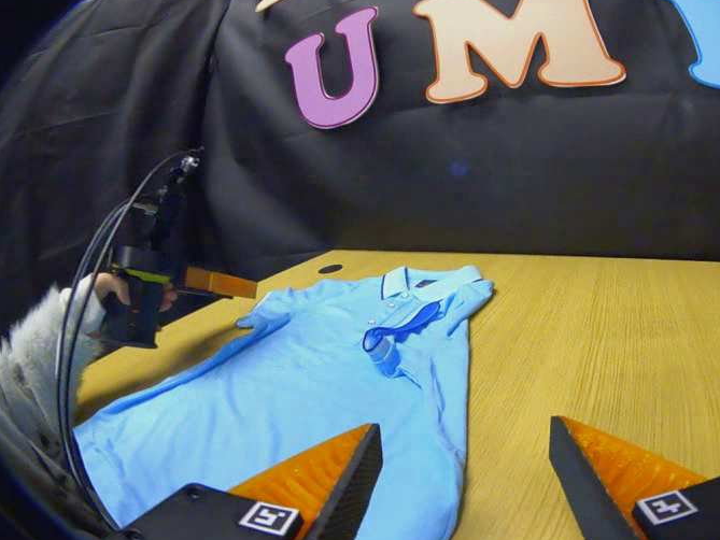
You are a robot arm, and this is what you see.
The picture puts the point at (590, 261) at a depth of 47.6cm.
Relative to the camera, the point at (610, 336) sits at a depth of 28.2cm.
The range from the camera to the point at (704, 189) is 32.0cm.
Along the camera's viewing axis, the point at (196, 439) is 28.2cm out.
